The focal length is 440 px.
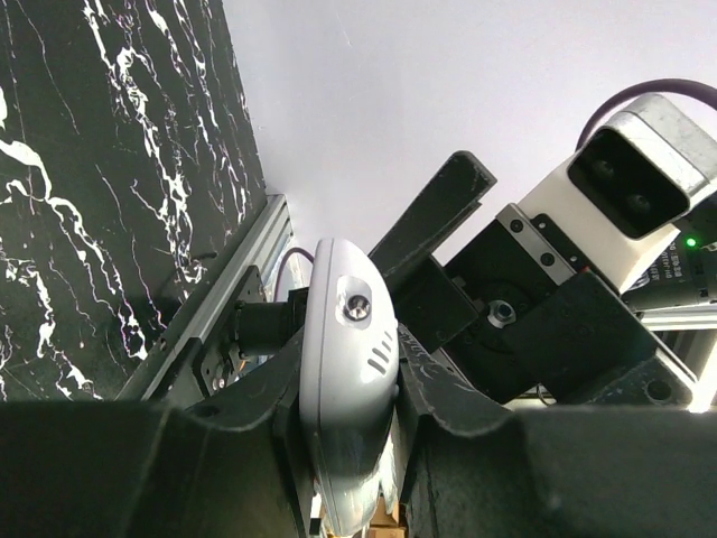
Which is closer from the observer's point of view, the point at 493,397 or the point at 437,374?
the point at 437,374

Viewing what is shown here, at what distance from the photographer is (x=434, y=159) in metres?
0.69

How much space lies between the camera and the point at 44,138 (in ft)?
0.88

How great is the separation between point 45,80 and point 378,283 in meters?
0.29

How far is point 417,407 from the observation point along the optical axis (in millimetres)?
77

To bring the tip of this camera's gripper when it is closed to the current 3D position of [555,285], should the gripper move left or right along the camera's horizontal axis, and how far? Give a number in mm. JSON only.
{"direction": "right", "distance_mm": 90}

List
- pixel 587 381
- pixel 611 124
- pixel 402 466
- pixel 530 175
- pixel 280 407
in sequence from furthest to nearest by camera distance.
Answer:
1. pixel 530 175
2. pixel 587 381
3. pixel 611 124
4. pixel 402 466
5. pixel 280 407

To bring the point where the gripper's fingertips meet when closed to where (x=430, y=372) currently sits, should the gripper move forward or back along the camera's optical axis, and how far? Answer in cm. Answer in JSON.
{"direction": "back", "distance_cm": 5.2}

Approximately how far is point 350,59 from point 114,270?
0.46 metres

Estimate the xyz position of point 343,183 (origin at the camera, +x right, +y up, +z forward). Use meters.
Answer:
(-0.028, 0.149, 0.723)

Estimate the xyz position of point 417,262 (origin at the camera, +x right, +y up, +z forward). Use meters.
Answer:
(0.025, 0.005, 0.194)

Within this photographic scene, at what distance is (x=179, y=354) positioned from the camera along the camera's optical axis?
41.7 centimetres

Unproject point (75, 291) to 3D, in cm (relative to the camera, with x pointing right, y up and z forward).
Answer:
(-18.7, -1.2, 28.4)

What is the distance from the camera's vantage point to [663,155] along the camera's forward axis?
0.15 m

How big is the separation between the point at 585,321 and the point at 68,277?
0.984ft

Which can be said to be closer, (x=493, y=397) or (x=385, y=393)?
(x=385, y=393)

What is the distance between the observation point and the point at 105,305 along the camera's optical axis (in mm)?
312

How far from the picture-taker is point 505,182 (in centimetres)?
70.0

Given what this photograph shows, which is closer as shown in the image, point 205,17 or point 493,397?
point 493,397

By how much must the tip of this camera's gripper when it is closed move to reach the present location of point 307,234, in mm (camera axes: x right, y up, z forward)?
(-92, 88, 632)

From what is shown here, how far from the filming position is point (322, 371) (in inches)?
3.18

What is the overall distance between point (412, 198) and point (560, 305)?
558mm

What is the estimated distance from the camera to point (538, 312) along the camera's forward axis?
193 millimetres

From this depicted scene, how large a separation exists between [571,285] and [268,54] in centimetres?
58.8

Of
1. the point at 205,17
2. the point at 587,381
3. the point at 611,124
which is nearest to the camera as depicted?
the point at 611,124

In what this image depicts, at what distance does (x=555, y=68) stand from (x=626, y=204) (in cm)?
53.8

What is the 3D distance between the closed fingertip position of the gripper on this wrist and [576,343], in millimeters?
102
